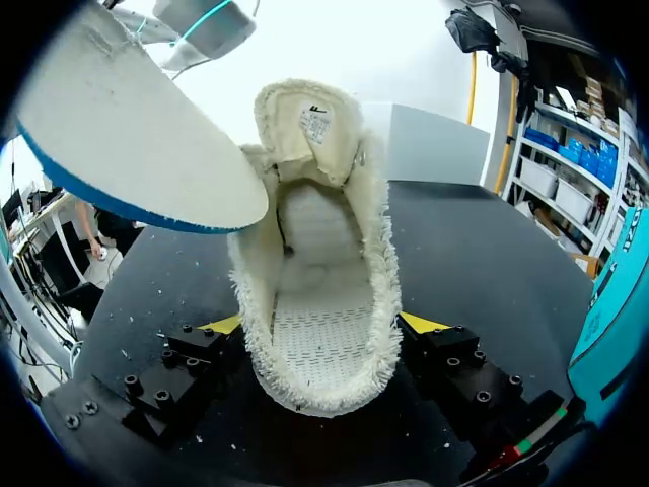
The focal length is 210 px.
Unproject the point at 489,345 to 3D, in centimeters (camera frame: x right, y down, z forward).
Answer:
(11.4, 7.3, 10.4)

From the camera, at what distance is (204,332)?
0.074 m

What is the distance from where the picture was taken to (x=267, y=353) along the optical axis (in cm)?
7.0

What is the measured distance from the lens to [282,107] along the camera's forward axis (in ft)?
0.442

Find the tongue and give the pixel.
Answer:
(316, 126)

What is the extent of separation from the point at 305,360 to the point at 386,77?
5.735ft

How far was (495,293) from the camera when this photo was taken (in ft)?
0.473

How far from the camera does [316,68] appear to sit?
43.34 inches

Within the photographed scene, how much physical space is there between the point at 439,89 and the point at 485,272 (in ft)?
6.181

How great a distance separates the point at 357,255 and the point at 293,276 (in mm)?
49

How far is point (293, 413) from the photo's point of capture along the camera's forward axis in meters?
0.080

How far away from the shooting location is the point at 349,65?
1119 mm

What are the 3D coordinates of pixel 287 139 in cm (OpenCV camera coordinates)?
(-3.0, -8.0, 15.3)

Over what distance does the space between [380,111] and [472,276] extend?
314 millimetres

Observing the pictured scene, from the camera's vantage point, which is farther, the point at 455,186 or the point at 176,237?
the point at 455,186

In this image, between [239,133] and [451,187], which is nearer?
[451,187]

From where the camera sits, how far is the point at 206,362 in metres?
0.061

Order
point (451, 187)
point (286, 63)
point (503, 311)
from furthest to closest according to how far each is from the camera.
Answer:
point (286, 63) → point (451, 187) → point (503, 311)
